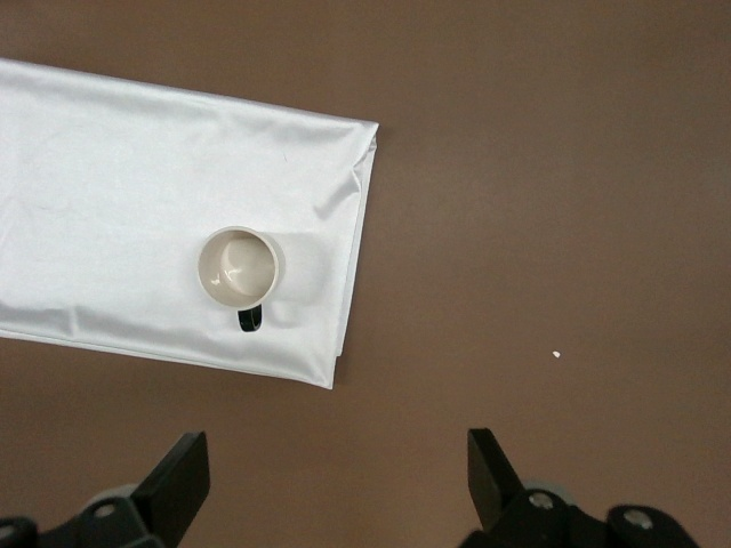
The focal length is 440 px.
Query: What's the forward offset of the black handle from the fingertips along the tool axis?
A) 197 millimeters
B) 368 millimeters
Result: B)
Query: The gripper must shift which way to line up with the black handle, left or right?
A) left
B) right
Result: A)
